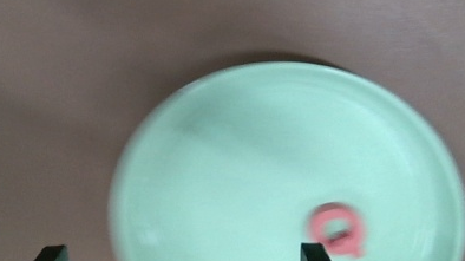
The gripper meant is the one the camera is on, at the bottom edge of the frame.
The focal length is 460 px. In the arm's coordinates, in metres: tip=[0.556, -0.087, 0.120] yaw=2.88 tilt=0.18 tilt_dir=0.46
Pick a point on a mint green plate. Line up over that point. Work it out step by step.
Mint green plate: at (223, 177)
Spot straight below the gripper: (219, 146)
Error right in the image ≈ 0.002 m
Error up in the image ≈ -0.020 m
Image right, in the arm's axes = (cos(yaw), sin(yaw)) = (cos(2.88), sin(2.88)) = (-0.966, 0.259)
Image up, in the arm's axes = (-sin(yaw), cos(yaw)) = (-0.259, -0.966)
Move = error right × image right + error up × image up = 0.002 × (-0.966, 0.259) + (-0.020) × (-0.259, -0.966) = (0.003, 0.020) m
Target = tip + move = (0.556, -0.087) + (0.003, 0.020) = (0.559, -0.067) m
Distance to move = √(0.003² + 0.020²) = 0.02022 m
Lined up before the move (within 0.02 m)? 0.02022 ≥ 0.02, so no
